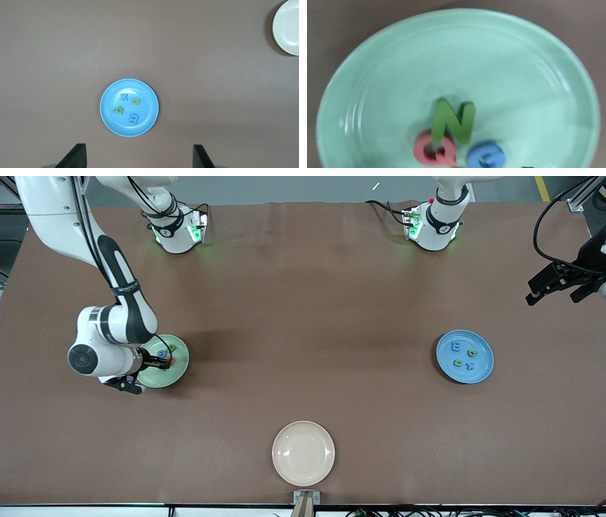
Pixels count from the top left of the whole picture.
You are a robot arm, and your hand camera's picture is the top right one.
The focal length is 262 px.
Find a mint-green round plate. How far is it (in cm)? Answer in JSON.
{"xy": [380, 73], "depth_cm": 17.8}
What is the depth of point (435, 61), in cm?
18.1
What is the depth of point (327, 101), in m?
0.163
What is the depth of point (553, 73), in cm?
18.7
